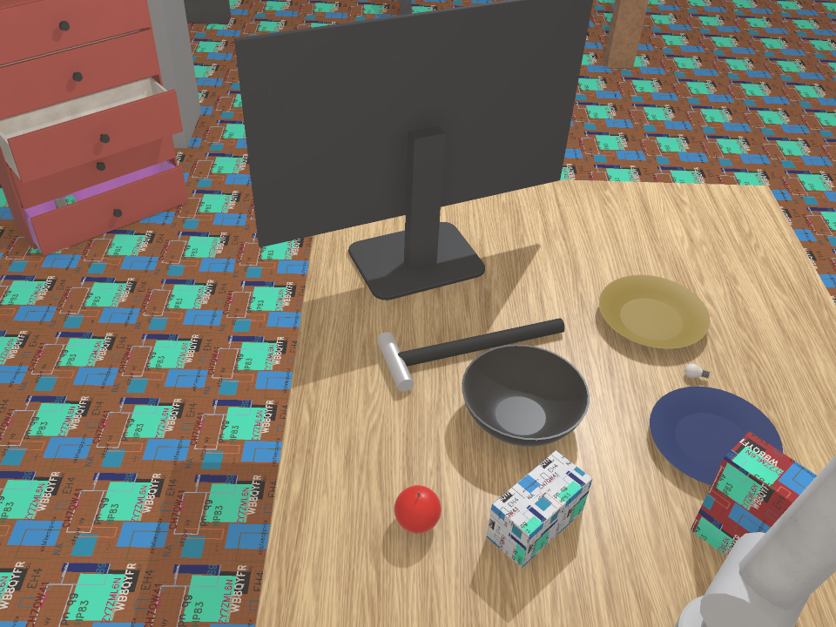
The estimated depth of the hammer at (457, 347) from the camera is 1.33 m.
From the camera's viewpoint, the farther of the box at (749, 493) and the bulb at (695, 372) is the bulb.
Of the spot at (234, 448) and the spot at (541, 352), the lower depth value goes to the spot at (541, 352).
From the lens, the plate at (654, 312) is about 1.44 m away.
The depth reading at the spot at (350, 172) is 1.33 m.
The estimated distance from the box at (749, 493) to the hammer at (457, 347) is 0.50 m.
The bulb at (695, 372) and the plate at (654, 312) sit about 0.16 m from each other.
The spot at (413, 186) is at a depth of 1.37 m.
